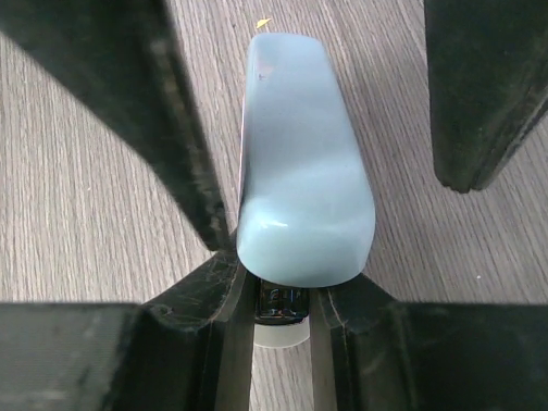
> From this vantage point, how far off is the spot at (486, 152)?
[a] 6 cm
[b] 12 cm
[c] 9 cm
[d] 4 cm
[c] 9 cm
> From this vantage point, how far off is the spot at (12, 316)?
[a] 3 cm
[b] 5 cm
[c] 1 cm
[d] 2 cm
[a] 3 cm
> From this vantage point, how far off is the spot at (146, 207)?
[a] 4 cm
[b] 2 cm
[c] 10 cm
[d] 21 cm
[d] 21 cm
> From this vantage point, how far off is the spot at (273, 276)?
[a] 9 cm
[b] 4 cm
[a] 9 cm
> From this vantage point, how far off is the spot at (420, 161)?
[a] 58 cm
[b] 33 cm
[c] 101 cm
[d] 19 cm
[d] 19 cm
